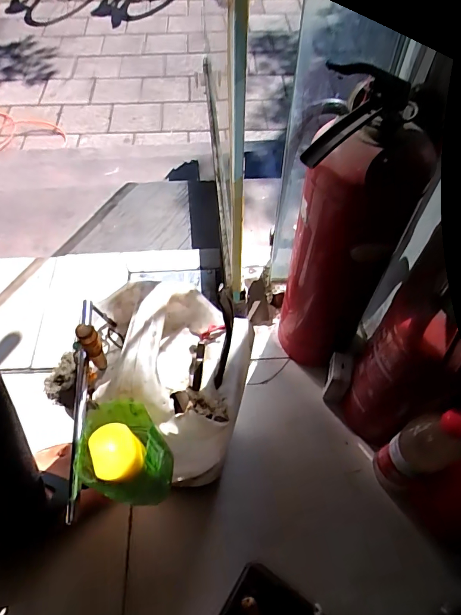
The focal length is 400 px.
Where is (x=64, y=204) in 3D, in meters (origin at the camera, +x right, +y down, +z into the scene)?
(-0.391, -0.243, 0.949)

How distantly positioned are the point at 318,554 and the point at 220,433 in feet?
0.965

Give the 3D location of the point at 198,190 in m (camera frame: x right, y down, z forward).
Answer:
(-0.080, -0.287, 0.994)

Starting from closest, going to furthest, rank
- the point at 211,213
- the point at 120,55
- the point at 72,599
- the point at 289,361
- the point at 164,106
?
1. the point at 72,599
2. the point at 289,361
3. the point at 211,213
4. the point at 164,106
5. the point at 120,55

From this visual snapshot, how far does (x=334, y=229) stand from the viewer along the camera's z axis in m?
0.495

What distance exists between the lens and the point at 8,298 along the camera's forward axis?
78.9 centimetres

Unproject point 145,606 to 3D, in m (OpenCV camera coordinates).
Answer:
(-0.111, 0.391, 0.529)

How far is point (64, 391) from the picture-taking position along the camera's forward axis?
369 millimetres

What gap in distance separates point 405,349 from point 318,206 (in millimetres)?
256

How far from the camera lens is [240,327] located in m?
0.456

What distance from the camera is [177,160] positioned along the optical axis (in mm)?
1238

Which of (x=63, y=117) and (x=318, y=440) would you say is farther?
(x=63, y=117)

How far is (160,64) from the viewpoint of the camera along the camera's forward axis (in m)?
2.395

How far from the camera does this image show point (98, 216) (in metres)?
0.934

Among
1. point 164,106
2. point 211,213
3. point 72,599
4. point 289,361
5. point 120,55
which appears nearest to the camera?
point 72,599

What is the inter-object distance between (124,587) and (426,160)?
0.637 meters

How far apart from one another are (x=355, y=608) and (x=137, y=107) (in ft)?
7.189

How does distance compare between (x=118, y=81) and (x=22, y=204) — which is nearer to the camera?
(x=22, y=204)

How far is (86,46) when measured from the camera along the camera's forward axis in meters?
2.175

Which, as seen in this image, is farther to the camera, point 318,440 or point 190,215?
point 190,215

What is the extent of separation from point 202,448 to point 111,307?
0.182 m

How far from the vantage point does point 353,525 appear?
0.573 m

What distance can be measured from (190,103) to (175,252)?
1652mm
